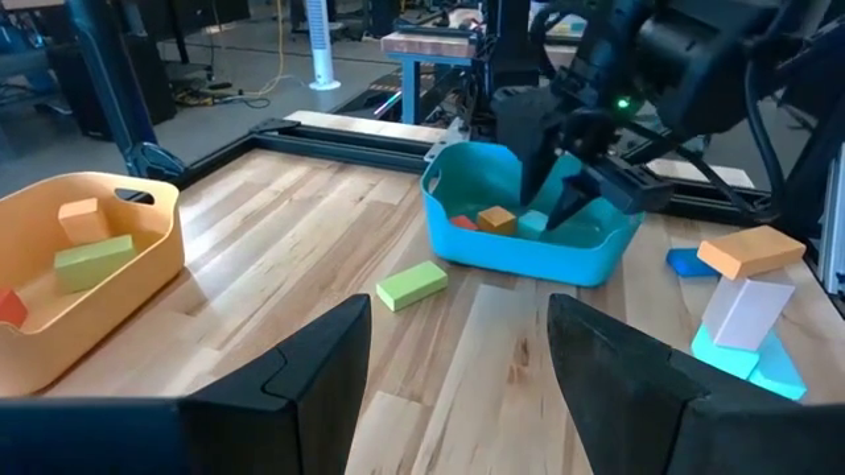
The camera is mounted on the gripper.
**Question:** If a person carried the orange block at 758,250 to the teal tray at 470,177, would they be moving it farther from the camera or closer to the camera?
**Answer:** farther

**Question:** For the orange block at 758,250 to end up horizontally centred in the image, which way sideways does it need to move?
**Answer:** left

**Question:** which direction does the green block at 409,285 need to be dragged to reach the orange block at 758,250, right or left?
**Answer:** right

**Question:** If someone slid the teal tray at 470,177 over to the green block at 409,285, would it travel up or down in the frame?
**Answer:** down

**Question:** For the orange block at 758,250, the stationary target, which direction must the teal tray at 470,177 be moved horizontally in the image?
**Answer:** right

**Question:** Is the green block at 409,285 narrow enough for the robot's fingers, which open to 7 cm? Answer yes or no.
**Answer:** yes

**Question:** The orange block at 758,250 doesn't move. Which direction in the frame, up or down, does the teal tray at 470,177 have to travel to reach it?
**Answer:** down

